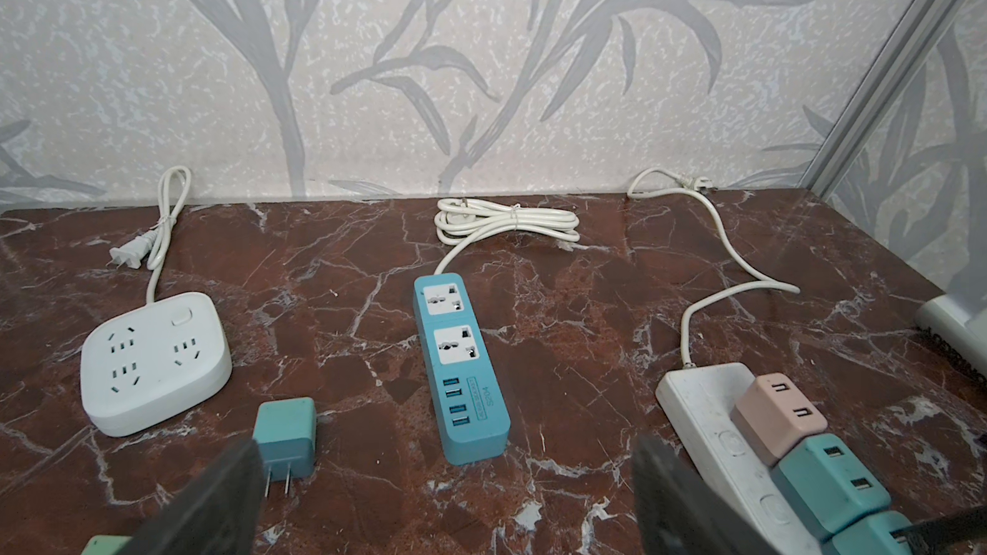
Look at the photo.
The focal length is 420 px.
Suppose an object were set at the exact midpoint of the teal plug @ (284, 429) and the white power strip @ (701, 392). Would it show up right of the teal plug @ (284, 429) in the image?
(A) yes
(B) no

A

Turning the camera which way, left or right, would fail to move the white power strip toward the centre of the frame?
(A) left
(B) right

A

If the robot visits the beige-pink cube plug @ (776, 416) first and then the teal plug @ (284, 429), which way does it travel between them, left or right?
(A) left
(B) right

A

